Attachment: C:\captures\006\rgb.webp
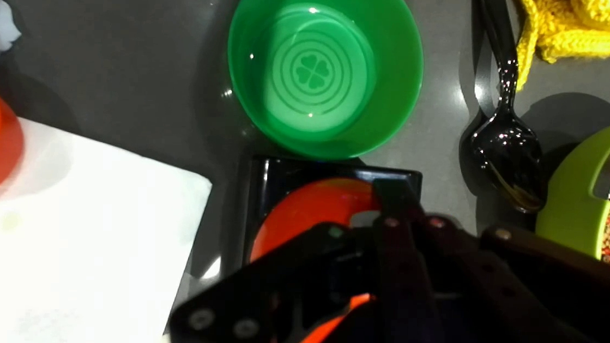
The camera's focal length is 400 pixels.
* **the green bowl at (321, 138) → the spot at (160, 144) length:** 4.2 inches.
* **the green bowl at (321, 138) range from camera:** 11.0 inches.
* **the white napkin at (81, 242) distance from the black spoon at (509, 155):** 11.7 inches.
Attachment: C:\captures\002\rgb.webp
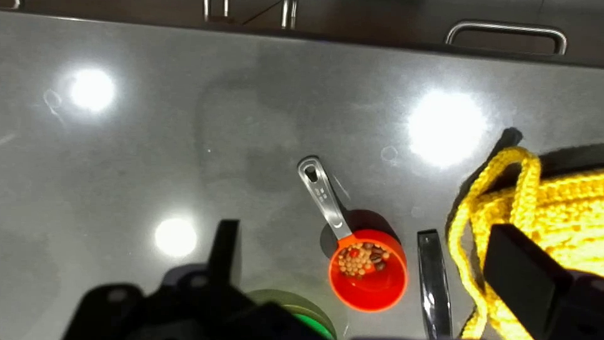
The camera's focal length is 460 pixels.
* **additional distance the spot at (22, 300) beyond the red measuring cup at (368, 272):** 3.0 inches.
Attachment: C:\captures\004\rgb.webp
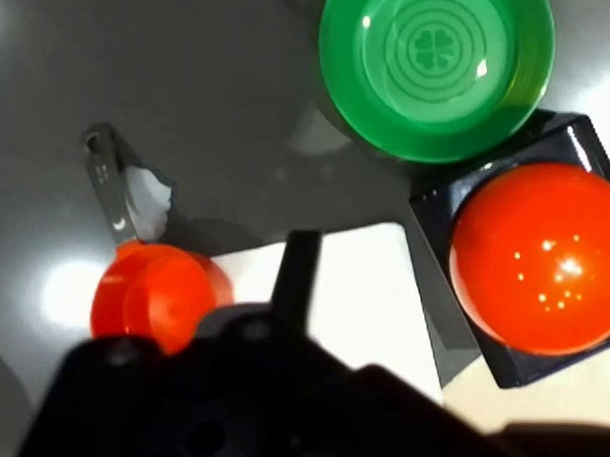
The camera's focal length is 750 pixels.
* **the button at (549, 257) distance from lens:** 12.5 inches.
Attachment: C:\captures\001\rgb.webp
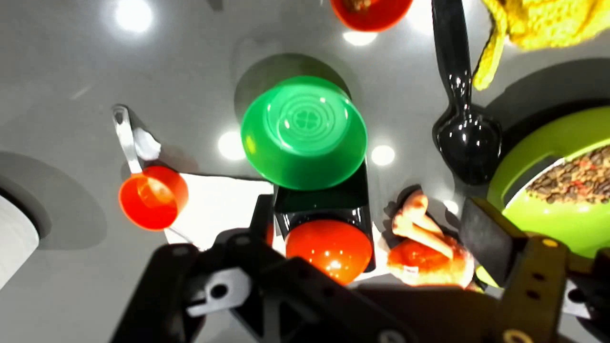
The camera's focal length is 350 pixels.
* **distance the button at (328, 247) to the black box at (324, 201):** 1.8 inches.
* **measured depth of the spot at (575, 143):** 10.5 inches.
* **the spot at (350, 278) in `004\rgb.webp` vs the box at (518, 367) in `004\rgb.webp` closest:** The box at (518, 367) in `004\rgb.webp`.
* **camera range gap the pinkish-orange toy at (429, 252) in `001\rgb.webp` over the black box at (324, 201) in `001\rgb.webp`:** 2.7 inches.
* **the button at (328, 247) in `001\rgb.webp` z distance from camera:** 13.1 inches.
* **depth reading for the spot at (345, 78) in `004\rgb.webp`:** 15.8 inches.
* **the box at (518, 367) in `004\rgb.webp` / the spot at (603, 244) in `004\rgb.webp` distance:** 3.2 inches.
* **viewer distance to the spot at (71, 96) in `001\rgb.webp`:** 14.6 inches.
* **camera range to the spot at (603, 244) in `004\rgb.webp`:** 12.5 inches.
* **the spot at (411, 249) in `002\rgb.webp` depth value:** 15.5 inches.
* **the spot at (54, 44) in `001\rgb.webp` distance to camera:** 13.2 inches.
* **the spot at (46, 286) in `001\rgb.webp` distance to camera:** 24.8 inches.
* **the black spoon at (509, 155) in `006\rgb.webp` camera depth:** 11.5 inches.
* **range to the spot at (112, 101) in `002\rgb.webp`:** 14.3 inches.
